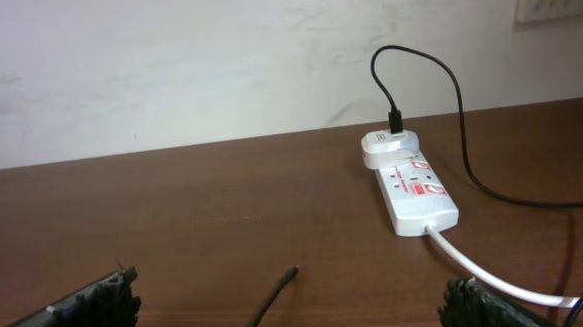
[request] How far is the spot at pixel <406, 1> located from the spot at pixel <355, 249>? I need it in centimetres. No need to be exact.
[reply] Approx. 40 centimetres
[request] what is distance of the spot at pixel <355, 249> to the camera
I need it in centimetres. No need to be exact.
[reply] Approx. 34 centimetres
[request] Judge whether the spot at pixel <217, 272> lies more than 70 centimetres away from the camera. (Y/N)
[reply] N
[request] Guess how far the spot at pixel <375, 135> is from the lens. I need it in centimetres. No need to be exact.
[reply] Approx. 44 centimetres
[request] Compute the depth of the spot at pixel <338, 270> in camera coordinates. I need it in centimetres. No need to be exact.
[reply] Approx. 32 centimetres
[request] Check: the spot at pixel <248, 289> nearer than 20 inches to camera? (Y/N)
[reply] Y
